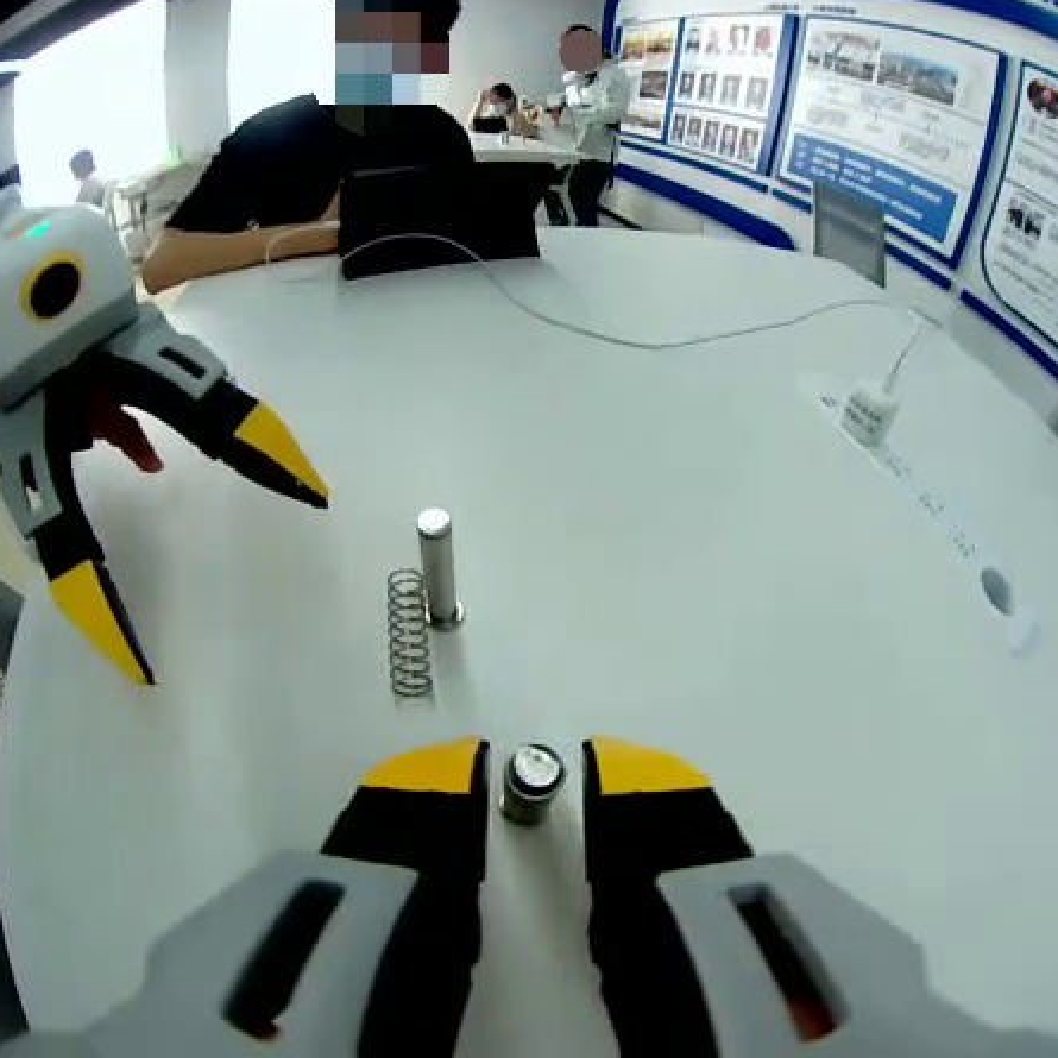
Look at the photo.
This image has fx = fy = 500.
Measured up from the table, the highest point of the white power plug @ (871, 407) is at 1.7in.
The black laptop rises 4.0in from the table.
